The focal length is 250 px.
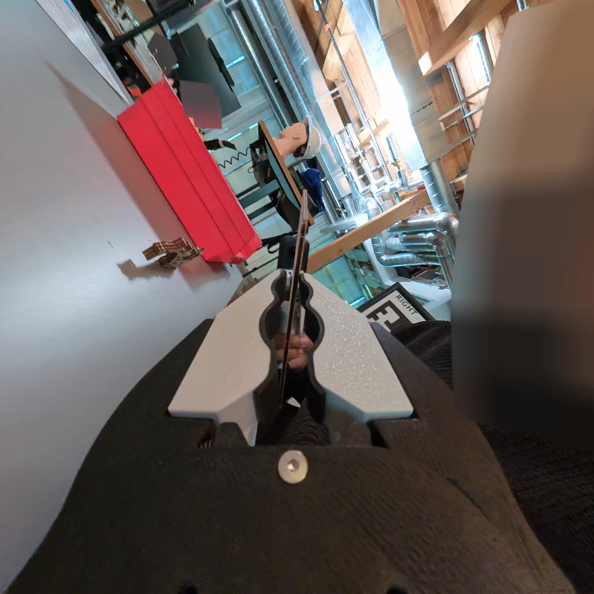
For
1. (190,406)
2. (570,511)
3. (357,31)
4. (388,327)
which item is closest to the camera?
(190,406)

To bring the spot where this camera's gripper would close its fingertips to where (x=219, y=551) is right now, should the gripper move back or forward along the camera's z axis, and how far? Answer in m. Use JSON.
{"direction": "back", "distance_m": 0.113}

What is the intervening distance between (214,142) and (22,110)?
399.8cm

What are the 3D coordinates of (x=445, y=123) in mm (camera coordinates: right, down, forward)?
(1714, -2003, 2873)

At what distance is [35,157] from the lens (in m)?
0.173

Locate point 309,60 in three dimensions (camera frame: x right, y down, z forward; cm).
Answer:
(20.6, -388.8, 410.2)

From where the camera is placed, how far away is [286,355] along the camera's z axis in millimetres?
182

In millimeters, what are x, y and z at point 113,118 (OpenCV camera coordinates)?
(-288, -280, 390)

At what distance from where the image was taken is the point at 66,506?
0.048 m

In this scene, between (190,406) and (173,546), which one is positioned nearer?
(173,546)

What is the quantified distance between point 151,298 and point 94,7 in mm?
2711

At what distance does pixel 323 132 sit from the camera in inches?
190.76

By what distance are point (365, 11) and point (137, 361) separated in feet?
10.928

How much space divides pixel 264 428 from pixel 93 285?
7.52 inches

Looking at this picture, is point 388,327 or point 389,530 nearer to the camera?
point 389,530

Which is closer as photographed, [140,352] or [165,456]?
[165,456]

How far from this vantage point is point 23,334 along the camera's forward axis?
0.106 meters

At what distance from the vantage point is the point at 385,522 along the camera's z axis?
0.043 meters

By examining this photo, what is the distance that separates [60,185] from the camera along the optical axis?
18.2cm

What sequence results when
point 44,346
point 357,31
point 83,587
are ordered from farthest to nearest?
1. point 357,31
2. point 44,346
3. point 83,587

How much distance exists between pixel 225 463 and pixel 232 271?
628 millimetres

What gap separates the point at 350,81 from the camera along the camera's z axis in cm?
348.4

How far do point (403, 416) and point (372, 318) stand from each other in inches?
34.78

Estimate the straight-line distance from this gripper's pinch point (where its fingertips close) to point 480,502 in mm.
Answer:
123

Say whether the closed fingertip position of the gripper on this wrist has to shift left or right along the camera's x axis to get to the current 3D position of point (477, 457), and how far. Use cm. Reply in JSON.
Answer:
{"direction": "right", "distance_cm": 4.0}

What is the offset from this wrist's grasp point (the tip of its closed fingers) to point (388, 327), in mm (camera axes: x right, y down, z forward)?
(322, 123, 728)

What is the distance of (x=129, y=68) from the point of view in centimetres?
215.9
